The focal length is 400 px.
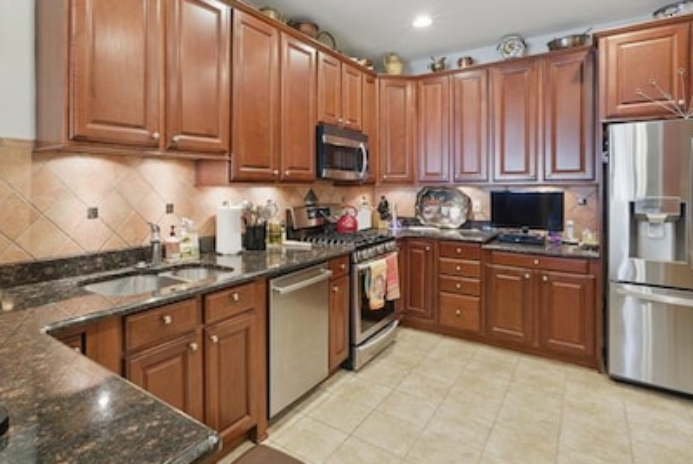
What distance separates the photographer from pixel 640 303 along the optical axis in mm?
3048

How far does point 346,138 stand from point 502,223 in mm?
1760

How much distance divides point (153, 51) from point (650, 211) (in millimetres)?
3222

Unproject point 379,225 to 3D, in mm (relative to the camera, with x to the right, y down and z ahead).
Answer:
(296, -105, 4291)

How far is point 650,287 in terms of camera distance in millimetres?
3021

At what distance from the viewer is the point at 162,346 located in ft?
5.35

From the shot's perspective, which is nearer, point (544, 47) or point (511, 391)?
point (511, 391)

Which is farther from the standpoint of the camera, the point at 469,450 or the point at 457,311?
the point at 457,311

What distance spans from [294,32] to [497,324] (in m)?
2.82

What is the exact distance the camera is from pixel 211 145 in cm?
215

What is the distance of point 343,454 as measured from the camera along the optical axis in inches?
85.5

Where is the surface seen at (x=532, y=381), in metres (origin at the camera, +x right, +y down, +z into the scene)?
(1.24, 1.00, 3.12)

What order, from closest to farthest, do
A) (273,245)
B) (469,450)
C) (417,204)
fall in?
(469,450)
(273,245)
(417,204)

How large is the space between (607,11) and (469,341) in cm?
289

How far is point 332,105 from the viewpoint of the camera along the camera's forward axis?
3.21 m

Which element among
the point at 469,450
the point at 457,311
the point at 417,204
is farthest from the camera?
the point at 417,204

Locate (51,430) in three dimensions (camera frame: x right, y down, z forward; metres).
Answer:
(-0.57, 0.38, 0.73)

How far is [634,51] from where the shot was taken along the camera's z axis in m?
3.01

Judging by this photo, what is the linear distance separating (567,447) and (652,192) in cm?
170

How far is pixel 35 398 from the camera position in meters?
0.83

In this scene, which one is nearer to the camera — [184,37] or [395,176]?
[184,37]

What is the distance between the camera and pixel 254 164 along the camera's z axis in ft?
8.13

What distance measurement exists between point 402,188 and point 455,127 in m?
0.93
